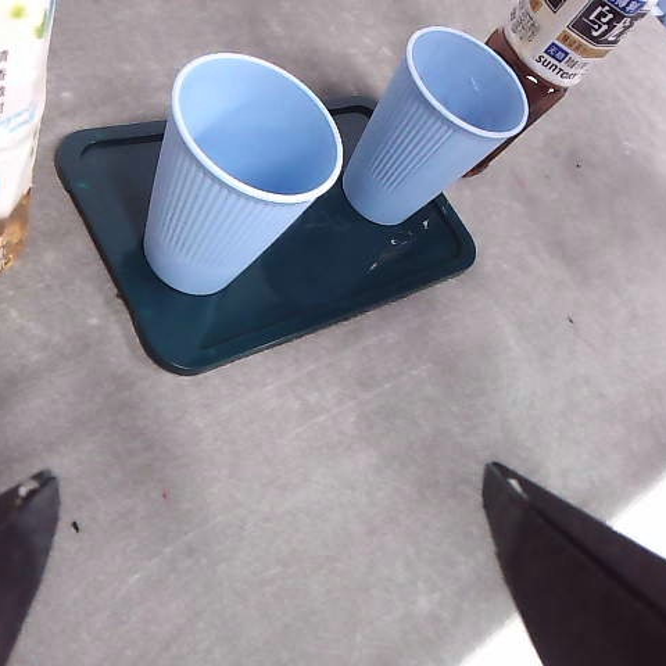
side shift to align with the bottle at (x=550, y=40) (centimeters) ... 17.5 right
the dark tray at (x=337, y=264) fingertip range (centimeters) ... 30.5
the bottle at (x=550, y=40) axial distance ahead of gripper (centimeters) ... 33.6
